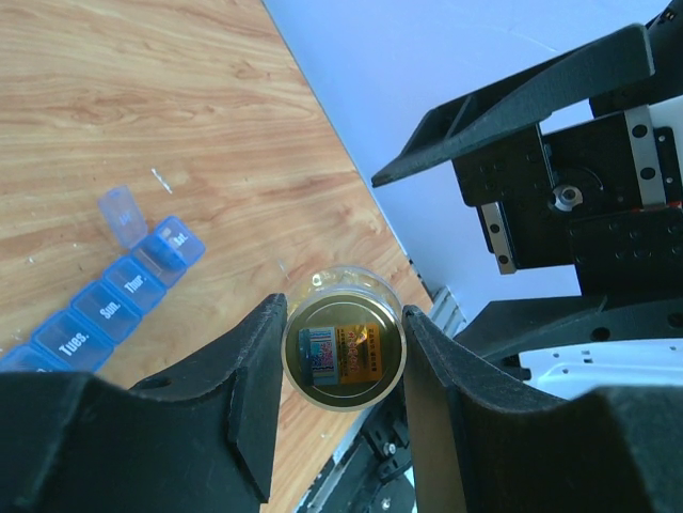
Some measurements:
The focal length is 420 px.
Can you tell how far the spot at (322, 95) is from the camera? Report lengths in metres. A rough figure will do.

0.78

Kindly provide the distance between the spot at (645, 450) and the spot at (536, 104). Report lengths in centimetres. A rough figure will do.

17

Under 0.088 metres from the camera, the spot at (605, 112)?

no

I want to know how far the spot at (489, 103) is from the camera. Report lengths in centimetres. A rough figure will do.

21

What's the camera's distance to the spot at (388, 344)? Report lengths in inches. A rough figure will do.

5

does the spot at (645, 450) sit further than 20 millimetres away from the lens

yes

